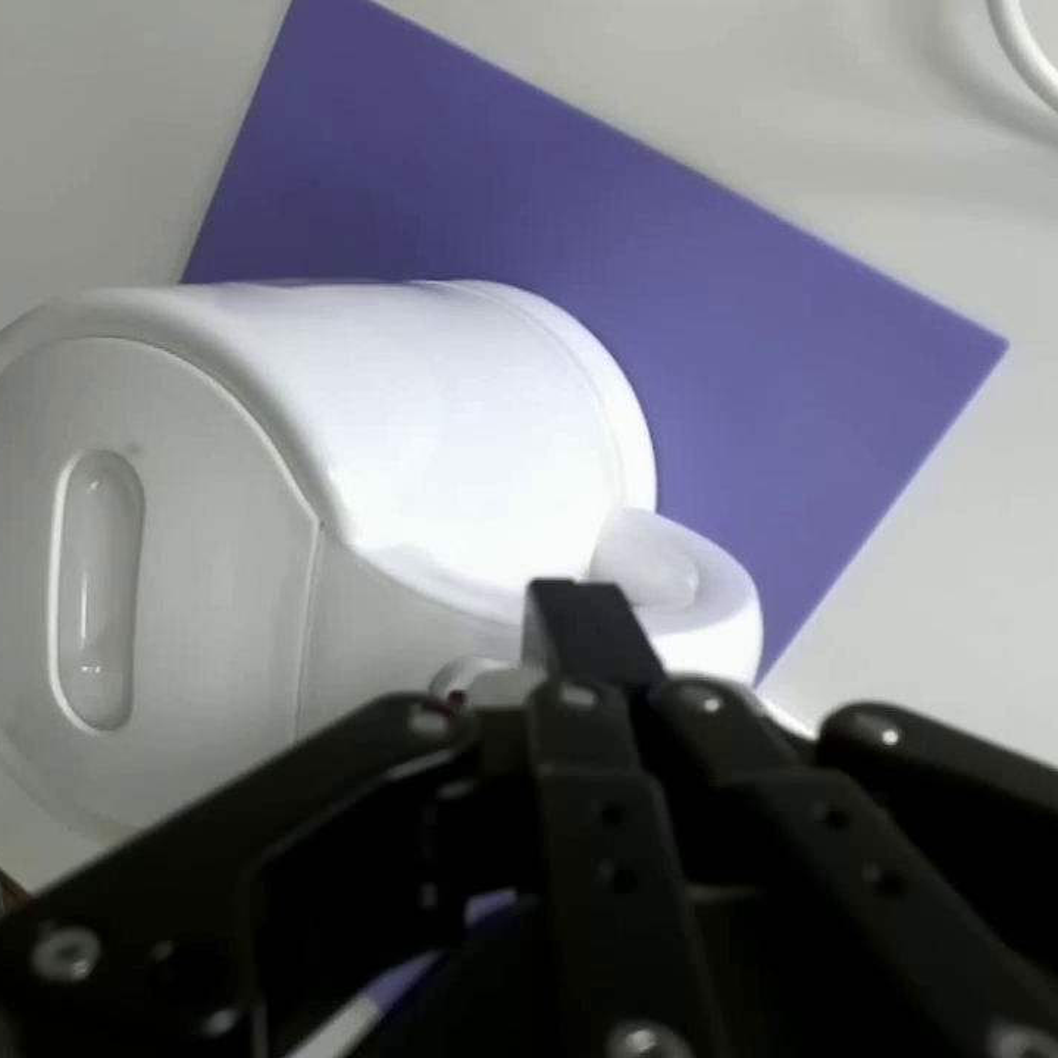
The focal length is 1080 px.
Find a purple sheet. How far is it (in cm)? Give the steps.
Position in the image: (415, 171)
Edges: (258, 85), (887, 506)
Span in pixels = sqrt((887 - 258)^2 + (506 - 85)^2) = 757 px
Actual span ≈ 25.9 cm
Distance = focal length * actual span / span in pixels = 1080 * 25.9 / 757 = 37.0 cm
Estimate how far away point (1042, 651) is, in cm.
30.7
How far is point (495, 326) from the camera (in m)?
0.30
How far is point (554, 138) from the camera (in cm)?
34.6
